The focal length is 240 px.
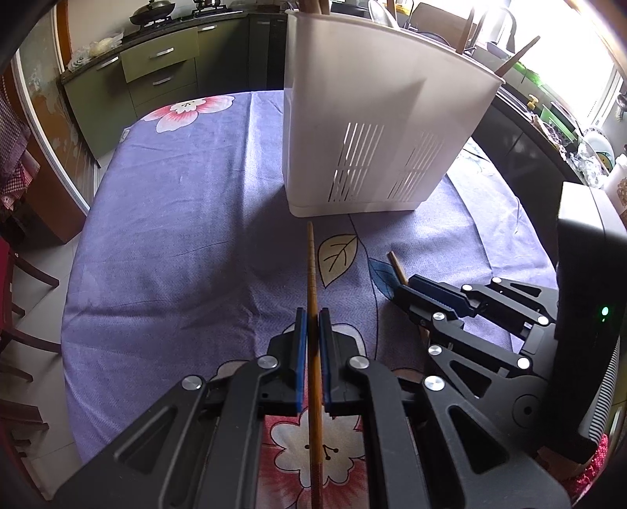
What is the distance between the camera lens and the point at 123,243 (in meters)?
0.171

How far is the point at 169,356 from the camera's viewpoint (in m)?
0.137

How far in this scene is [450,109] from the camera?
11.3 cm

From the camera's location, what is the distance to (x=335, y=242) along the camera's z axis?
0.196m

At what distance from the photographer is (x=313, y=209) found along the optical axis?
0.639ft

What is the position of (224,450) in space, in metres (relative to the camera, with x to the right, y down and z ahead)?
(-0.021, 0.047, 0.042)

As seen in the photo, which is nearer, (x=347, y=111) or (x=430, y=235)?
(x=347, y=111)

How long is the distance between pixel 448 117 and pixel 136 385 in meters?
0.284

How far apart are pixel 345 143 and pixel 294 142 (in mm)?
31

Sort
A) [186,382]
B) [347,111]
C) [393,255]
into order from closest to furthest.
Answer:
[186,382] → [347,111] → [393,255]

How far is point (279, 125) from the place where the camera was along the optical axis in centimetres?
26.9

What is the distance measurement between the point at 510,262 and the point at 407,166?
7.37 inches

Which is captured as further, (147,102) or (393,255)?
(147,102)

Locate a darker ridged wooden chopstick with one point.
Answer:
[312, 274]

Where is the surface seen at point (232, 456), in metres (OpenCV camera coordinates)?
(-0.019, 0.048, 0.041)

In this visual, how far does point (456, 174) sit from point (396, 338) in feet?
0.819

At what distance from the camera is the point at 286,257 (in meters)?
0.185

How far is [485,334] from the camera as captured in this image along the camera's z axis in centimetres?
17.0
